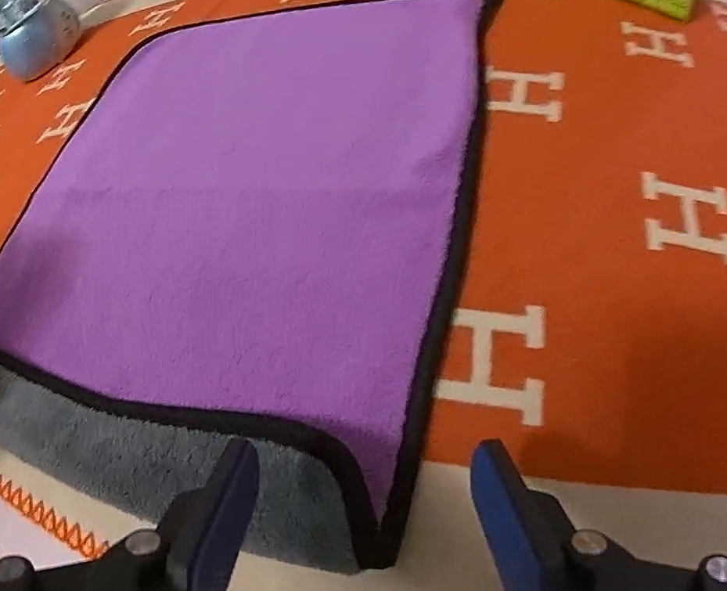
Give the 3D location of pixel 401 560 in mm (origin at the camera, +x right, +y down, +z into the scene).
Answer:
(13, 86, 139)

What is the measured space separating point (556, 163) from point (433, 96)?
0.071 metres

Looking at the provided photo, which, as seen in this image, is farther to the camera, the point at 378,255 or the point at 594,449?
the point at 378,255

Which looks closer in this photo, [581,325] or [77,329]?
[581,325]

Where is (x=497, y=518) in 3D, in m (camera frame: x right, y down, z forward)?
(0.029, 0.048, 0.092)

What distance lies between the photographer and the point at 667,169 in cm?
18.9

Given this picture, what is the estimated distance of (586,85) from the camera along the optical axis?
0.225 m

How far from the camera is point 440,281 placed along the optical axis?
18.1 cm

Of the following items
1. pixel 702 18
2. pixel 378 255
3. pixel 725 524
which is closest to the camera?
pixel 725 524

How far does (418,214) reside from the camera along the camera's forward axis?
0.197 m

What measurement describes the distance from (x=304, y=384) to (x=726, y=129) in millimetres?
255

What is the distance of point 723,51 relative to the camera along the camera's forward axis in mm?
227

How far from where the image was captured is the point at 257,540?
13.6 cm

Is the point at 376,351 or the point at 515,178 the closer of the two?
the point at 376,351

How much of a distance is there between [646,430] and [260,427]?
133 mm

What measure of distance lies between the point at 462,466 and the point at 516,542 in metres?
0.071

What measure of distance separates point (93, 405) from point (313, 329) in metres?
0.103

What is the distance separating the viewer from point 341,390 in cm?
16.8

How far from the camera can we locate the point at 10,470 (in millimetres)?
182

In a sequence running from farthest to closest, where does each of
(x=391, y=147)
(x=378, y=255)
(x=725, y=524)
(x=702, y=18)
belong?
(x=702, y=18), (x=391, y=147), (x=378, y=255), (x=725, y=524)

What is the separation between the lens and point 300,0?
33.2cm

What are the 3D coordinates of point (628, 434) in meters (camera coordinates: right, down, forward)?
(0.091, 0.047, 0.142)

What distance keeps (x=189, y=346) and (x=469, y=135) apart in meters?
0.156
